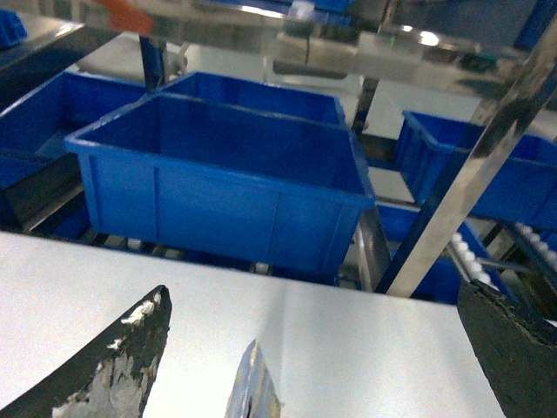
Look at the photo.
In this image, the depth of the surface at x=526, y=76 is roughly 300 mm.
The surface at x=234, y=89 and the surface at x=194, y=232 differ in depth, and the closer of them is the surface at x=194, y=232.
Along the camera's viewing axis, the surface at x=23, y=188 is 579 mm out.
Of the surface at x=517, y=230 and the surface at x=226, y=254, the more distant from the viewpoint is the surface at x=517, y=230.
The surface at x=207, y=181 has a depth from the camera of 507 mm.
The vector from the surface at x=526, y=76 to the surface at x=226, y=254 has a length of 453 mm.
